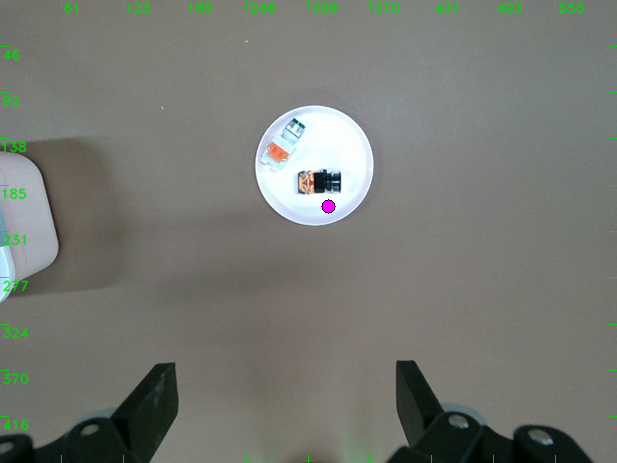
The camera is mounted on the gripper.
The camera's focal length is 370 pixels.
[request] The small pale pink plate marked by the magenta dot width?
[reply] Approx. 7.3 in
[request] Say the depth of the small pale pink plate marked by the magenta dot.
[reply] Approx. 23.8 in
